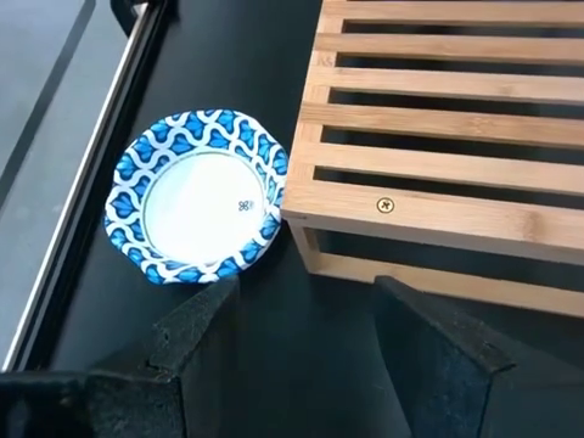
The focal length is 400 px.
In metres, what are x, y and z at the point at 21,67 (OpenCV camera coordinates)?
(-1.220, -0.683, 1.700)

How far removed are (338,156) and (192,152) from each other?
24.4 cm

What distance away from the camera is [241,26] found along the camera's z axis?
19.32 inches

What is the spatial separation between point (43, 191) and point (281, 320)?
145.1 centimetres

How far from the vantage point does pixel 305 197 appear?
21.9 cm

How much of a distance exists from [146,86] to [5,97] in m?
1.632

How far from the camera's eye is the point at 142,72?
483 mm

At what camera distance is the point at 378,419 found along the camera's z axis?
0.325 metres

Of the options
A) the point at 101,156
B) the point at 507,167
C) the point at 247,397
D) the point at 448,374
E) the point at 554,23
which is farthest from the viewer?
the point at 101,156

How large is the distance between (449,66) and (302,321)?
9.28 inches

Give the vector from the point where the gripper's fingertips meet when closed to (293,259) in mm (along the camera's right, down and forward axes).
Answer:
(-3, 19, 271)

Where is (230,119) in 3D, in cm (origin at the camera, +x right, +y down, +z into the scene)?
(-6.3, -10.1, 39.8)

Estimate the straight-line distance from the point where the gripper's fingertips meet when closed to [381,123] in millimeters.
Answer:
148

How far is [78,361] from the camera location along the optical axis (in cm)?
37.4

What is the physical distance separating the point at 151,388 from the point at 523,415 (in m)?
0.049

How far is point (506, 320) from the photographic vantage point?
340 millimetres

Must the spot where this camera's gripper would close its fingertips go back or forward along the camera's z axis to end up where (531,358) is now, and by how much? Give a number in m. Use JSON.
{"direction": "back", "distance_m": 0.046}

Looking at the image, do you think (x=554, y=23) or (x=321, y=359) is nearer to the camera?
(x=554, y=23)

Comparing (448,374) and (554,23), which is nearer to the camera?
(448,374)

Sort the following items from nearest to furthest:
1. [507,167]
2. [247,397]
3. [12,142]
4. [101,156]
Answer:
[507,167] < [247,397] < [101,156] < [12,142]

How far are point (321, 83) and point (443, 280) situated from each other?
0.678 feet

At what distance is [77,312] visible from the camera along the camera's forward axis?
0.391m

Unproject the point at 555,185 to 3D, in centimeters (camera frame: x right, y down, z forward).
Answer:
(13.3, -1.7, 20.5)

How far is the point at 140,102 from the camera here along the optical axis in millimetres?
472

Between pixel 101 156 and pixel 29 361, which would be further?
pixel 101 156

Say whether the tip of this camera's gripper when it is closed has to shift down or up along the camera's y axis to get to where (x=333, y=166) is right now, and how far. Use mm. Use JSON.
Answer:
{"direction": "up", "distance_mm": 50}

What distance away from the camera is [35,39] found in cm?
174.9
